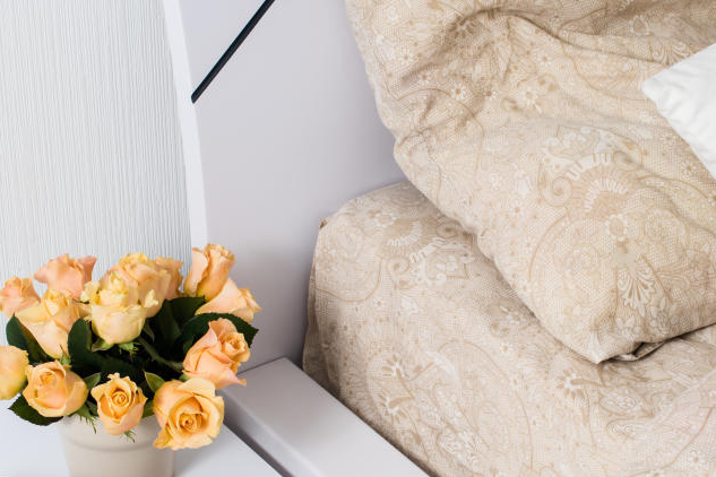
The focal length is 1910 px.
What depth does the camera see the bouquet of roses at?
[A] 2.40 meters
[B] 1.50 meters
[B] 1.50 meters
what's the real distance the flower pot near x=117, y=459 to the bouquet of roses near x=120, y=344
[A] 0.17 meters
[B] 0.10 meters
[B] 0.10 meters
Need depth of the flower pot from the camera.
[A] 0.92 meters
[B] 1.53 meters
[B] 1.53 meters
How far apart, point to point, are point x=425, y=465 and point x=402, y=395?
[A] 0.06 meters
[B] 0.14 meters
[A] 0.06 meters
